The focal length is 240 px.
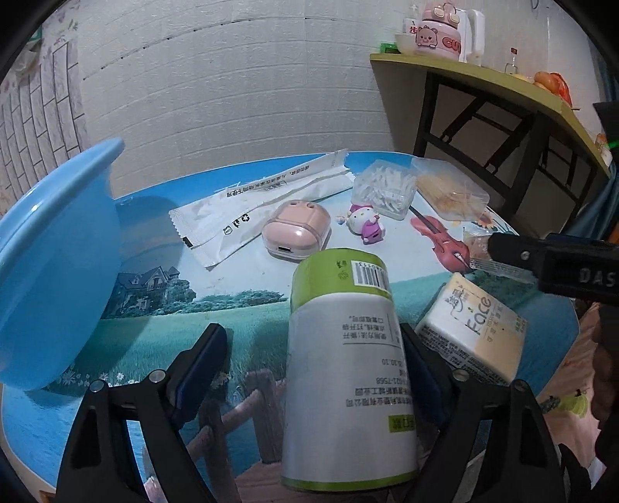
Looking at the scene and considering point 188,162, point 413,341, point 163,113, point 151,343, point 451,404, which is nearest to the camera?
point 451,404

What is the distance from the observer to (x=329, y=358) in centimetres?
7.0

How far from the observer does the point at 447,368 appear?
2.72 inches

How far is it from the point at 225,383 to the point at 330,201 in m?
0.177

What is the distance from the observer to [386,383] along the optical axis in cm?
6.3

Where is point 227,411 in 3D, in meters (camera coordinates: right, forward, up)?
(-0.039, 0.092, -0.071)

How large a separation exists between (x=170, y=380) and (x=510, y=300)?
0.215m

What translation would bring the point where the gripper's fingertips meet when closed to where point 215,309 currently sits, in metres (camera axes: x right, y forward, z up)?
(-0.056, 0.003, 0.006)

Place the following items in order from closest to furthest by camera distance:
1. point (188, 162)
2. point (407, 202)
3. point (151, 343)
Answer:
1. point (151, 343)
2. point (407, 202)
3. point (188, 162)

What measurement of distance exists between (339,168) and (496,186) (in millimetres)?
442

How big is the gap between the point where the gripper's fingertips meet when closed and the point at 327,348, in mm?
59

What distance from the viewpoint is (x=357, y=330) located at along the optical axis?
2.92 inches

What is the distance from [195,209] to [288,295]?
3.85 inches

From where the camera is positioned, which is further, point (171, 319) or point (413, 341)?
point (171, 319)

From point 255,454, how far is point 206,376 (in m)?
0.042

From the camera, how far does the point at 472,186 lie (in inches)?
8.07

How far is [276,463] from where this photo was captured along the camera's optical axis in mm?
75

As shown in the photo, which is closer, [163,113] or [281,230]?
[281,230]

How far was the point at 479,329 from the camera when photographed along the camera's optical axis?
9.6 cm

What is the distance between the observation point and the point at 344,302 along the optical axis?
8.2 centimetres

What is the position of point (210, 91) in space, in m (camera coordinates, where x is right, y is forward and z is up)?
(-0.276, 0.495, 0.478)

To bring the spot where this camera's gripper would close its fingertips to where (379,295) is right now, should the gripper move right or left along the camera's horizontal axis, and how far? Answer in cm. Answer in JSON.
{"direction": "right", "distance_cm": 2.7}

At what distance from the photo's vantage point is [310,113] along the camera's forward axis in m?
0.623

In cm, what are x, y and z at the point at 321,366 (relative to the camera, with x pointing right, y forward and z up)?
(0.4, 6.9, -3.2)

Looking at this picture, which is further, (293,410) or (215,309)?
(215,309)

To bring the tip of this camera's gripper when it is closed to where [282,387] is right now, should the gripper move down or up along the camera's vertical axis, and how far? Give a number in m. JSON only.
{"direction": "down", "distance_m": 0.025}

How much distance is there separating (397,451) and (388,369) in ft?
0.088
